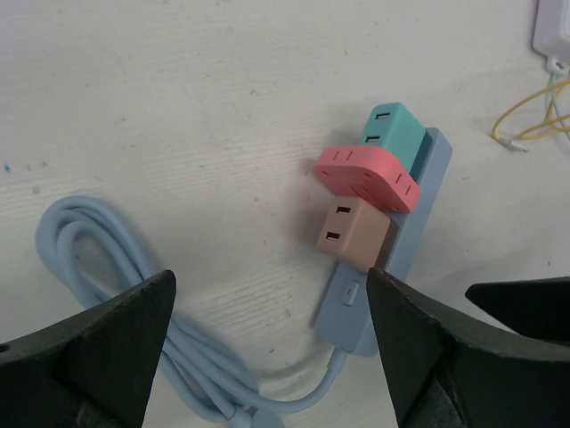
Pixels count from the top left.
Q: Which direction, left or right, in the camera's frame, would you tell someone to slide the teal adapter at [393, 129] so it sits level with the gripper side to side?
A: left
Q: For a narrow frame that holds only half the photo, left or right, which half should go in so the teal adapter at [393, 129] is included?
A: right
